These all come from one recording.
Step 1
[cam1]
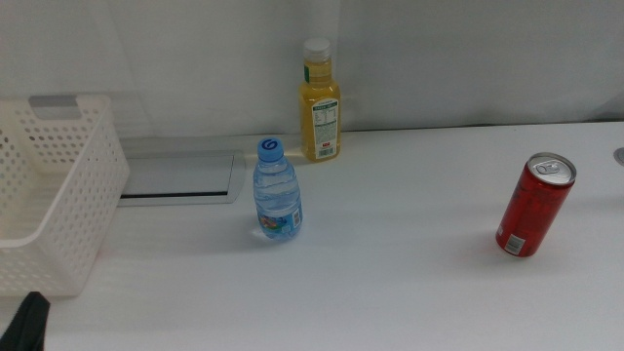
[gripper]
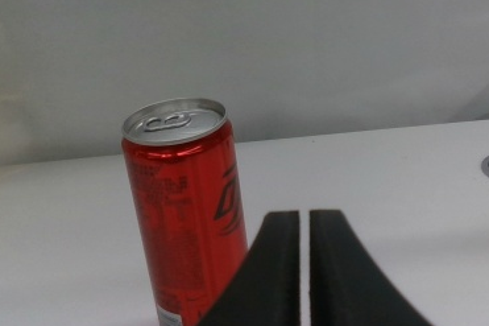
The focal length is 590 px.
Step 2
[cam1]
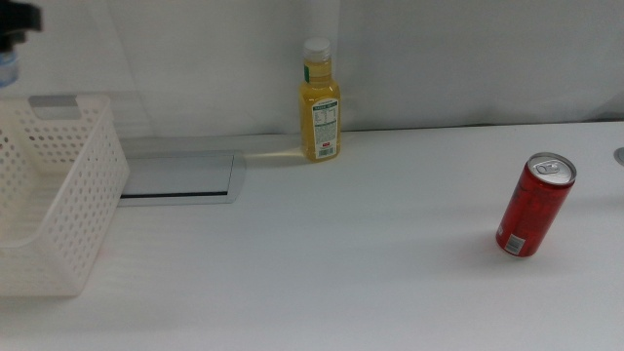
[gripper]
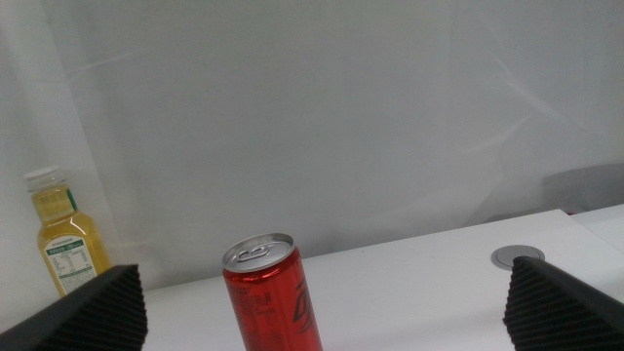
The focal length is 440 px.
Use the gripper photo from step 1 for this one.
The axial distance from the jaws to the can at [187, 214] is 0.154 m.
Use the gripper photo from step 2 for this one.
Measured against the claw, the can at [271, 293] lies left.
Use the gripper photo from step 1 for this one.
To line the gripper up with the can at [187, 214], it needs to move 0.054 m to the left.
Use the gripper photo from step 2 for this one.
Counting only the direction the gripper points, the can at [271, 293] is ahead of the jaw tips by 0.149 m.
